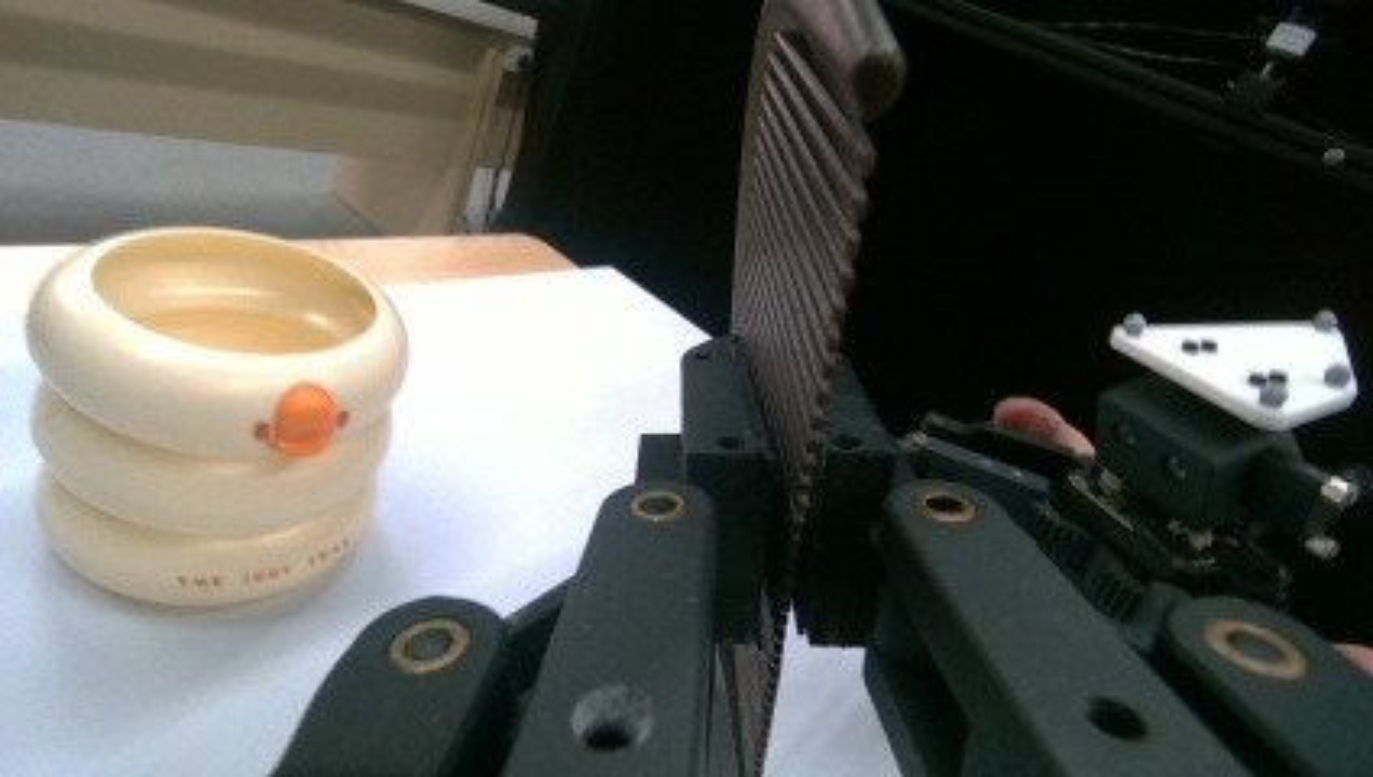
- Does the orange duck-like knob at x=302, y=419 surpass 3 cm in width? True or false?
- false
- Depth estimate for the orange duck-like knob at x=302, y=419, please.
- ~20.2 cm
